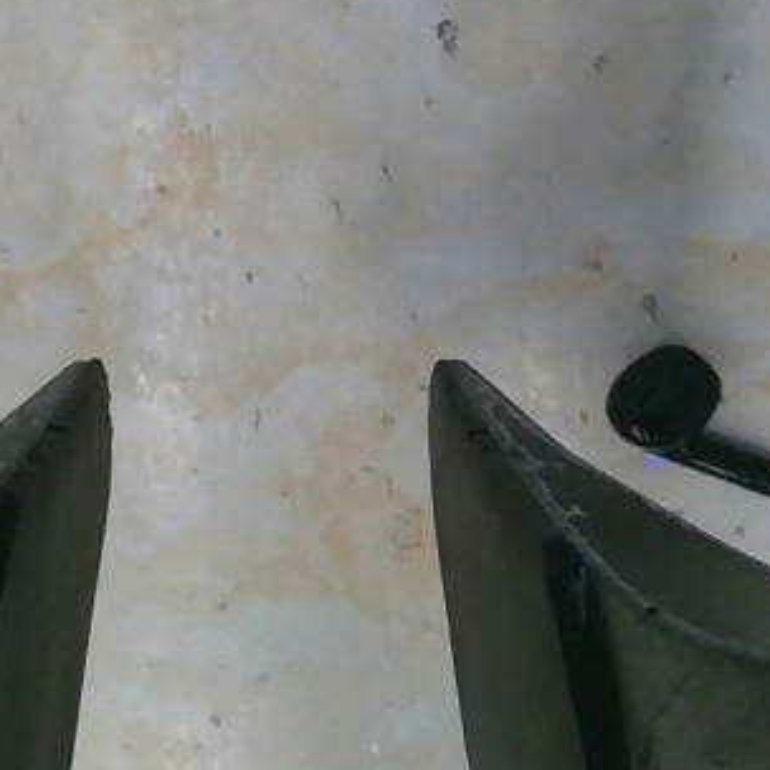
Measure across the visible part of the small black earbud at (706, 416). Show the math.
True span ≈ 1.5 cm
Edge pixels: (686, 464), (721, 382)
Span in the image = √((721 - 686)² + (464 - 382)²) = 89 px
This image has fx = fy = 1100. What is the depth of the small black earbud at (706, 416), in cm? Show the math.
Distance from the camera = focal length · true span / span in the image = 1100 · 1.5 / 89 = 18.5 cm
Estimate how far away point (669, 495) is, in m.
0.187
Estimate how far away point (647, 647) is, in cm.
6.1
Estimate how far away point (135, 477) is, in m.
0.231
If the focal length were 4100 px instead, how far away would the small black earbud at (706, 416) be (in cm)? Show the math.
Distance from the camera = focal length · true span / span in the image = 4100 · 1.5 / 89 = 69.1 cm
